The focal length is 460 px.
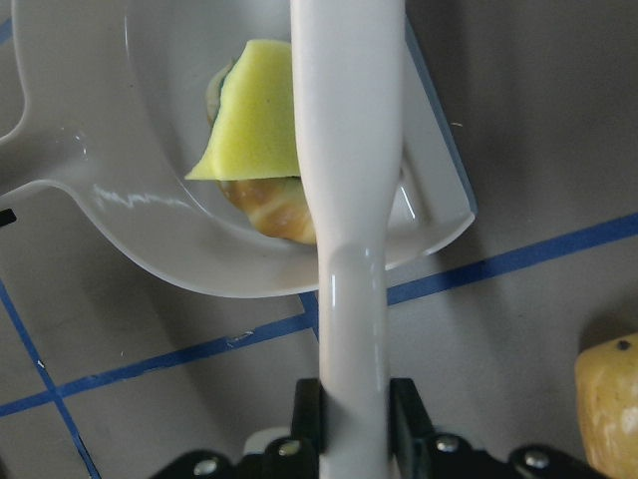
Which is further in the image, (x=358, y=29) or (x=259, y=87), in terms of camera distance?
(x=259, y=87)

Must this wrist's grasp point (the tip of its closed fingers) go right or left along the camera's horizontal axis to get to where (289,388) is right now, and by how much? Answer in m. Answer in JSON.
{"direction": "left", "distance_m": 0.031}

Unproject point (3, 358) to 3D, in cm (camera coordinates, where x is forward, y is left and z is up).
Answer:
(35.4, 24.4, -9.0)

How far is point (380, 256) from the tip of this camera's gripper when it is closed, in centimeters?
5.3

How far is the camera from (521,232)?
22.8 cm

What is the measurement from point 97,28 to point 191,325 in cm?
18.3

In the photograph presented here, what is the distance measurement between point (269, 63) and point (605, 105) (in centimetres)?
15.1

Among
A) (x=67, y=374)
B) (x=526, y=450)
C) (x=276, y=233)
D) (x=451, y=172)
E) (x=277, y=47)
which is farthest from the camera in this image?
(x=67, y=374)

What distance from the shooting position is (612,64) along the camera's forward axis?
0.20m

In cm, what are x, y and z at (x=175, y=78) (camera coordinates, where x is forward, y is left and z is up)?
(25.8, 8.1, 9.1)

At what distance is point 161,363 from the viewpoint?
0.31m

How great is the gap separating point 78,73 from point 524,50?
234 millimetres

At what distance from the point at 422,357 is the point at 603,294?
0.10m

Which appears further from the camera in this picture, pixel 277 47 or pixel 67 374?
pixel 67 374

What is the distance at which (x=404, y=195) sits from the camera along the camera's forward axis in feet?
0.79

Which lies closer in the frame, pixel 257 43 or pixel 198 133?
pixel 257 43

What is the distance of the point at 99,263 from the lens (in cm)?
30.6

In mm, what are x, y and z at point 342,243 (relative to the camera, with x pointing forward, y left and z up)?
(160, -8, -1)

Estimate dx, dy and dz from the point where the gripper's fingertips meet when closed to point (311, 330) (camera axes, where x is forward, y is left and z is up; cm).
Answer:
(11.4, 1.7, 0.5)

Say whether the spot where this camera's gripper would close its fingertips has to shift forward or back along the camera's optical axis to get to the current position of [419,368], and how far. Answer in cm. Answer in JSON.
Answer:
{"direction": "forward", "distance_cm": 10.0}

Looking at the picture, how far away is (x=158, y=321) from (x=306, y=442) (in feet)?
0.71

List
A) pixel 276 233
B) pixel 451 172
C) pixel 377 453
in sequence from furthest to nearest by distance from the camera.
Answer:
pixel 276 233
pixel 451 172
pixel 377 453

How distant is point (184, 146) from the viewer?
0.27 m

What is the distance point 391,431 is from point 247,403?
0.17 metres

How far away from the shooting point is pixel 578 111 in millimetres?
209

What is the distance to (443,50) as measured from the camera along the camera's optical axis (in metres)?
0.22

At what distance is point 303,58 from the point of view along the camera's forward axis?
159 millimetres
